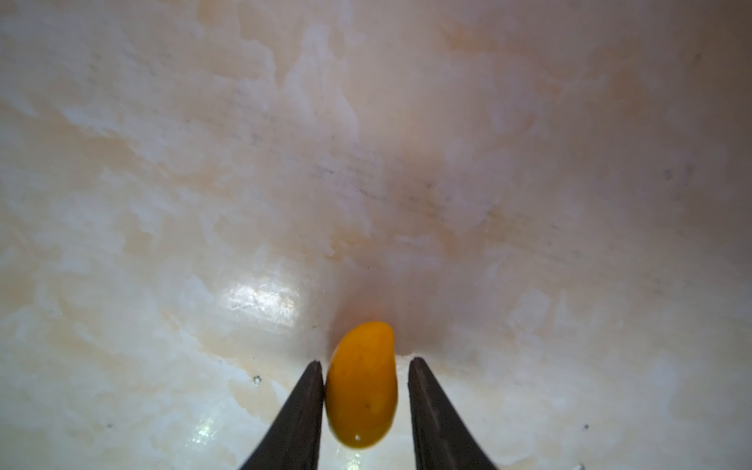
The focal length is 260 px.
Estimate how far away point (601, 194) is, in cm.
9.4
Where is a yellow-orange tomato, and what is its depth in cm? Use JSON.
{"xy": [361, 377], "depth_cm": 8.3}
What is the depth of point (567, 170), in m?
0.092
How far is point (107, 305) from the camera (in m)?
0.100
